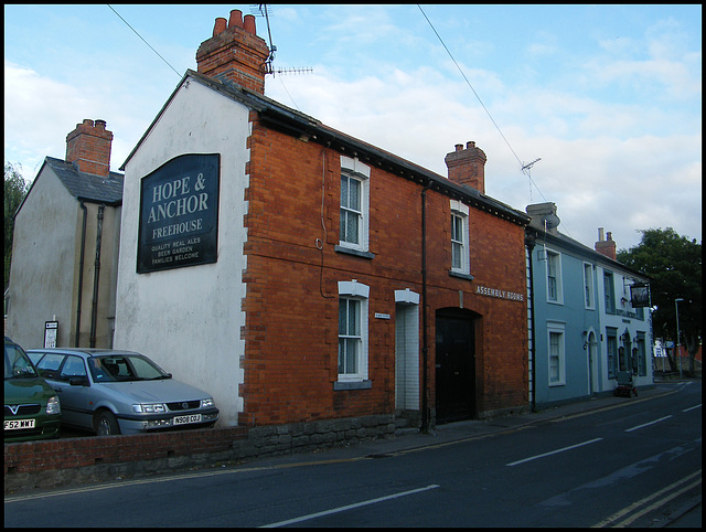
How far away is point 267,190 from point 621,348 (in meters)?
23.2

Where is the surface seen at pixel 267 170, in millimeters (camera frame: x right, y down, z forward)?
(-1703, -1901, 11578)

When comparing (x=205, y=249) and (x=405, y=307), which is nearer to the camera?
(x=205, y=249)

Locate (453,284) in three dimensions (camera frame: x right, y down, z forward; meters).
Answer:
(2.88, 0.52, 16.56)

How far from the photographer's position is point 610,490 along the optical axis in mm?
7891

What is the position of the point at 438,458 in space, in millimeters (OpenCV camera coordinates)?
(1583, 3565, 10766)

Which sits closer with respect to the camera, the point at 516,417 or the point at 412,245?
the point at 412,245

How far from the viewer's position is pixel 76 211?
17.1 m

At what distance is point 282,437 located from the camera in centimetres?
1110

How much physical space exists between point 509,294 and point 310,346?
374 inches

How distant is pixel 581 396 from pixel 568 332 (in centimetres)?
273

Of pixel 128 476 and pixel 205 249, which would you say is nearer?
pixel 128 476

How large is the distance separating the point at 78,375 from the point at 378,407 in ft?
21.2

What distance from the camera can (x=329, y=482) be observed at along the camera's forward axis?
8.32 metres

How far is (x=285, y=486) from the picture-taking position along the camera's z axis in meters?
8.07

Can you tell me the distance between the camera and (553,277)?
22.8 metres

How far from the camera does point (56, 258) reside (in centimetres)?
1766

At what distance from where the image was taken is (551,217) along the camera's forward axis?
78.6ft

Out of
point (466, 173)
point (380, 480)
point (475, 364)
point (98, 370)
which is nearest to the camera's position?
point (380, 480)

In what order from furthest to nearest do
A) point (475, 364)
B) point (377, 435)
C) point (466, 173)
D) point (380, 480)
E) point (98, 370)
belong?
point (466, 173) → point (475, 364) → point (377, 435) → point (98, 370) → point (380, 480)

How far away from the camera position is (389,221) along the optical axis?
14.5 metres

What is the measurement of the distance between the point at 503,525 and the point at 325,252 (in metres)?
7.57

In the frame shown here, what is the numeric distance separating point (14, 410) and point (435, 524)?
5.94m
